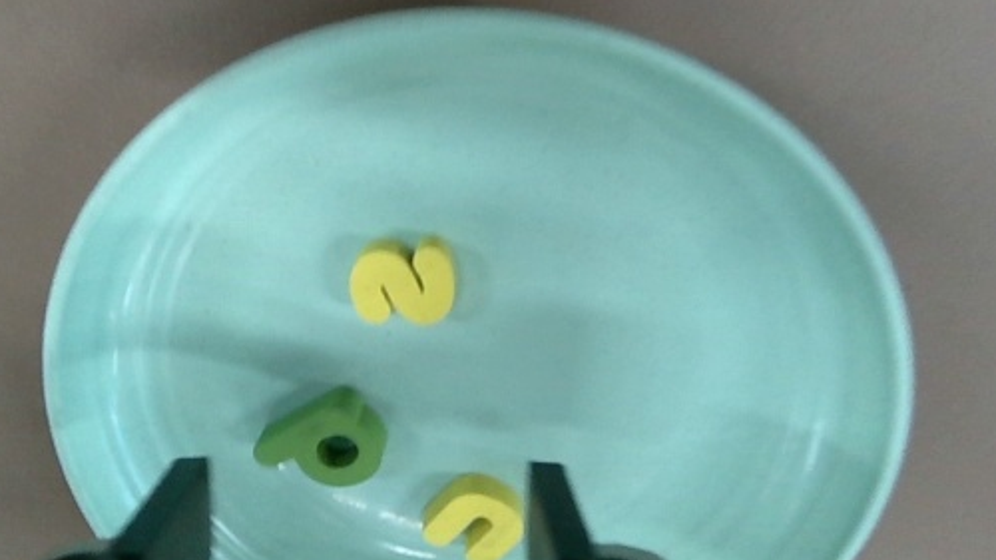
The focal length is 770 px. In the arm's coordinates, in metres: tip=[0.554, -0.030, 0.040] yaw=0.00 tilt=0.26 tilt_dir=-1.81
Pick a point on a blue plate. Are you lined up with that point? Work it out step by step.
Blue plate: at (674, 325)
Going straight down, the gripper lands at: (390, 396)
Offset right in the image ≈ 0.070 m
Offset up in the image ≈ 0.023 m
Image right, in the arm's axes = (cos(yaw), sin(yaw)) = (cos(0.00), sin(0.00)) = (1.000, 0.000)
Image up, in the arm's axes = (-sin(yaw), cos(yaw)) = (0.000, 1.000)
Move = offset right * image right + offset up * image up = 0.070 * (1.000, 0.000) + 0.023 * (0.000, 1.000) = (0.070, 0.023) m
Goal = tip + move = (0.554, -0.030) + (0.070, 0.023) = (0.624, -0.007) m
Distance to move = sqrt(0.070^2 + 0.023^2) = 0.074 m
Lined up (within 0.02 m)? 0.074 >= 0.02, so no
